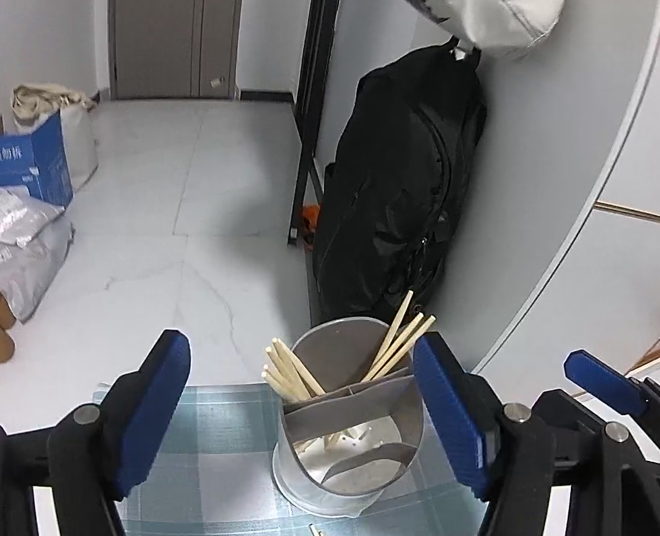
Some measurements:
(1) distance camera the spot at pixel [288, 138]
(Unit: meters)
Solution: Around 1.863m.
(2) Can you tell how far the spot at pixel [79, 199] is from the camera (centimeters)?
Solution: About 120.4cm from the camera.
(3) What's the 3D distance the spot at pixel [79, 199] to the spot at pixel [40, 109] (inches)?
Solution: ~15.5in
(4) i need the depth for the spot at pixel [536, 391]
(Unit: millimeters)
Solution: I'd say 654mm.
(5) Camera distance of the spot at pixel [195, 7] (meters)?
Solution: Its depth is about 1.739m.
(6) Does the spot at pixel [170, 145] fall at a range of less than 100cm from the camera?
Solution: no
